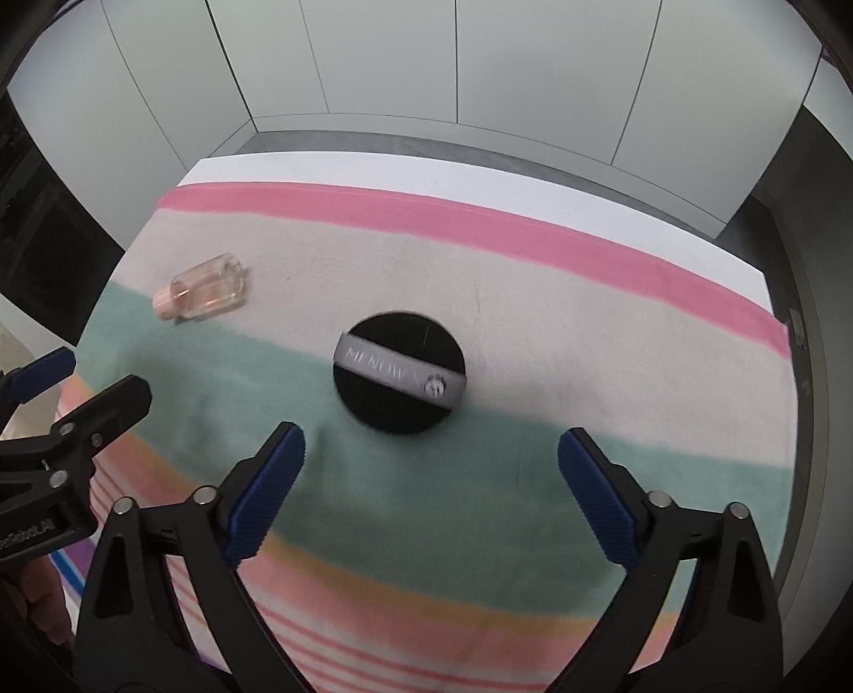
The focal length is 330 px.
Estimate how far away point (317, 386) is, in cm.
13.9
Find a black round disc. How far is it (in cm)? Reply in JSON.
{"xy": [413, 335], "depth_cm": 13.2}
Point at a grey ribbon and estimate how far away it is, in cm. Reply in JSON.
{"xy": [440, 386], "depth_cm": 12.2}
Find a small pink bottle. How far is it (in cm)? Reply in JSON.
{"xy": [214, 284], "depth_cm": 14.9}
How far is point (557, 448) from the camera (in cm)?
12.3
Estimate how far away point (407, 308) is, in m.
0.152
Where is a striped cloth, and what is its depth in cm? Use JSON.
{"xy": [442, 559], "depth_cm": 10.8}
